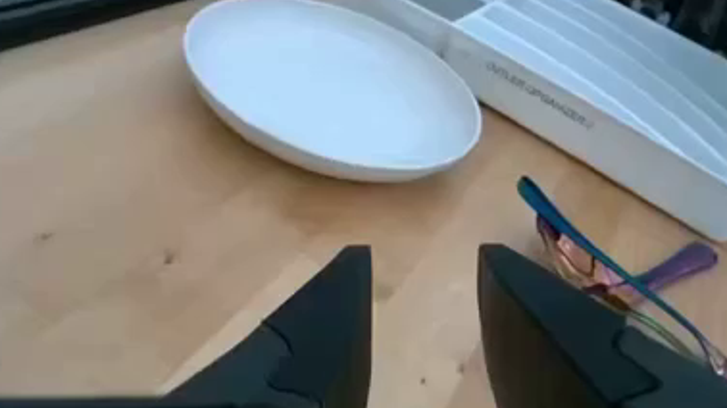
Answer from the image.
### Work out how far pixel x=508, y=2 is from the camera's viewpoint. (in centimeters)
about 59.5 centimeters

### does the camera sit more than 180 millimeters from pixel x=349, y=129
yes

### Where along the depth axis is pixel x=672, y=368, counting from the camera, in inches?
about 2.5 inches

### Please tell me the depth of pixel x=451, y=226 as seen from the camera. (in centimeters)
about 35.6 centimeters

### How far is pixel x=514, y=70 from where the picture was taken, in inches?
about 17.9 inches

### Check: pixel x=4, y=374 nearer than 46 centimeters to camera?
yes

